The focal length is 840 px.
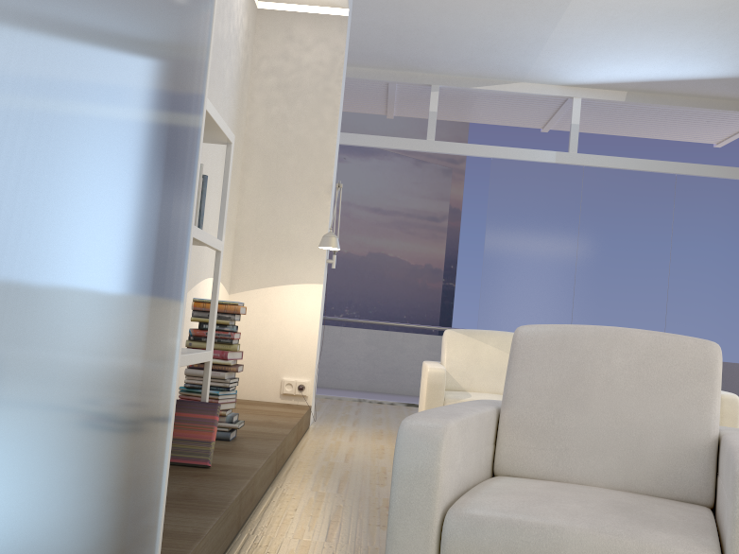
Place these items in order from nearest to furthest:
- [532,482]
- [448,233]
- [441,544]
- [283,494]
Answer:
1. [441,544]
2. [532,482]
3. [283,494]
4. [448,233]

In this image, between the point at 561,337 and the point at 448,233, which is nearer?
the point at 561,337

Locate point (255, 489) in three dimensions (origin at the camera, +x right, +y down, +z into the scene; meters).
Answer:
(-0.46, 0.86, 3.40)

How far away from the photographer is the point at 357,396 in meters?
9.13

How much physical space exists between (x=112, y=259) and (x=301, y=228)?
501 centimetres

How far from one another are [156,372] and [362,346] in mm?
8304

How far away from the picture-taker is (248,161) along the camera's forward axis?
6.45m

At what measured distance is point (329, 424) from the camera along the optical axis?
666 centimetres

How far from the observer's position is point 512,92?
9099mm

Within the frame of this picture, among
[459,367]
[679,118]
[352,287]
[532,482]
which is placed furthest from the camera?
[352,287]

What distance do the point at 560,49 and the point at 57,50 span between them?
24.4 ft

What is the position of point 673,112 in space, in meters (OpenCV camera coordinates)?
(3.40, -1.84, 9.40)

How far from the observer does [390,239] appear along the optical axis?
50.0 ft

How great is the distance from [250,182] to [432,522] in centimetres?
472

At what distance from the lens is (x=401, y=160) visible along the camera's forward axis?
50.4 ft

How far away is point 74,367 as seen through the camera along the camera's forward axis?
1283 millimetres

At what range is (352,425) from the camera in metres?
6.67

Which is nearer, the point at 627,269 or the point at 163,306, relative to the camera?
the point at 163,306

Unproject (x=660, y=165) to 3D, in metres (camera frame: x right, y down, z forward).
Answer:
(3.12, -1.19, 9.03)

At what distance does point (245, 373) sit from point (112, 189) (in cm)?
507

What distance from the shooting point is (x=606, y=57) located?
8.07 meters

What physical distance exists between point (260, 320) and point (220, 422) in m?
2.20

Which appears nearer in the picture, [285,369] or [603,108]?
[285,369]
